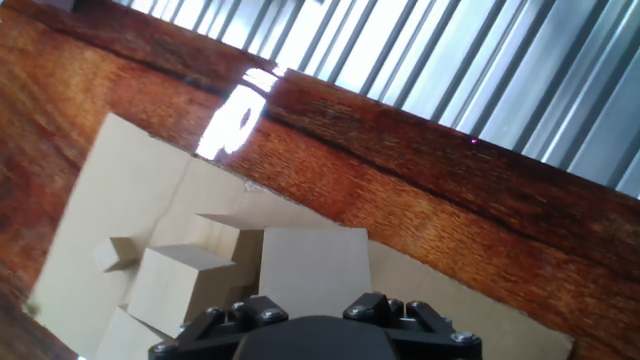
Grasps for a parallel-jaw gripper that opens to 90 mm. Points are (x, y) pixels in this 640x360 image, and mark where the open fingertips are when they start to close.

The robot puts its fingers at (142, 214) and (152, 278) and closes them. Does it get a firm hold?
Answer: No

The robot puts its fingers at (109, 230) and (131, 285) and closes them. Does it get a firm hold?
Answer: Yes

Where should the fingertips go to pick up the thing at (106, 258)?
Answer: [[114, 228], [134, 279]]

